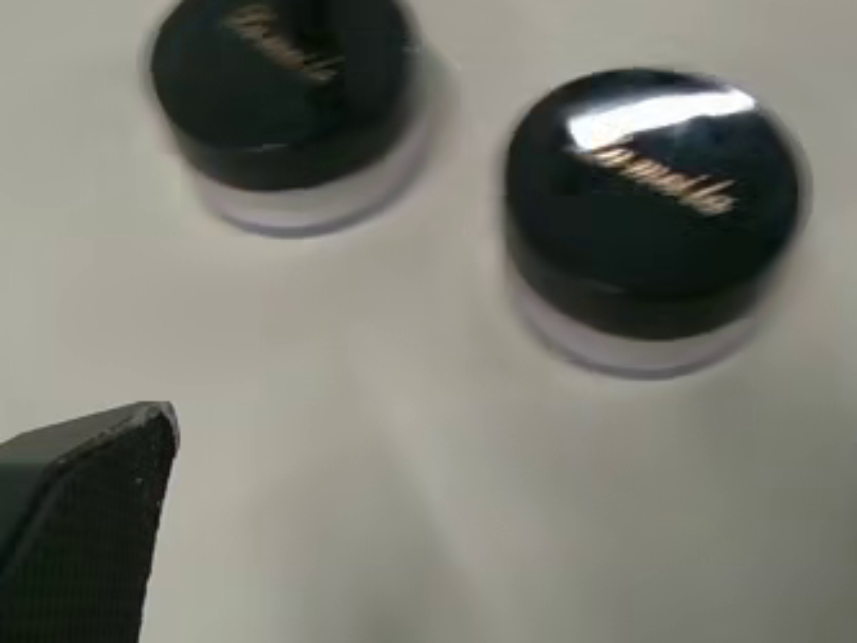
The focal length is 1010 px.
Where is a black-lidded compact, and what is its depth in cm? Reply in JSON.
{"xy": [652, 178], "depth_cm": 17.0}
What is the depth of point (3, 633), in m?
0.063
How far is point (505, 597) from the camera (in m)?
0.157
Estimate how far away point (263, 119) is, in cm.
18.0
